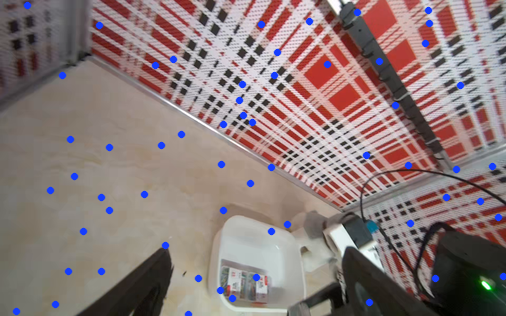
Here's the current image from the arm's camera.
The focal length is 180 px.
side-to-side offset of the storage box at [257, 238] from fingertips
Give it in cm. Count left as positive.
-0.5
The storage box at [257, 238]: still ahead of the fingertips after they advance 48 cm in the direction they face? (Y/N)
N
